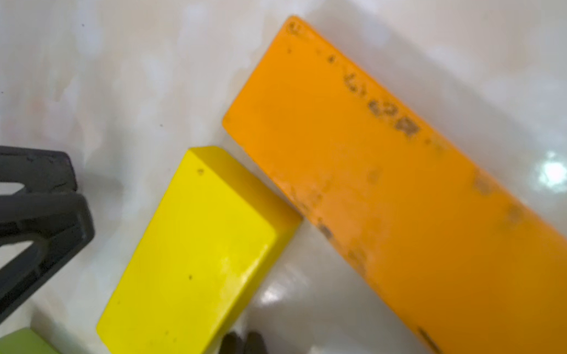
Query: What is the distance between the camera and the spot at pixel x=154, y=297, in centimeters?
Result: 9.1 centimeters
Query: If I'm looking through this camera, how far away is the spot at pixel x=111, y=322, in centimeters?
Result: 9.7 centimeters
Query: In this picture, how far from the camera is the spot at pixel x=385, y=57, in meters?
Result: 0.082 meters
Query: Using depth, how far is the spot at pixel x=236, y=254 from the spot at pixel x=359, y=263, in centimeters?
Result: 2.6 centimeters
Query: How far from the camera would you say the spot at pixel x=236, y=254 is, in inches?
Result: 3.2 inches
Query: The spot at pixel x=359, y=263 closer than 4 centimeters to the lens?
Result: no
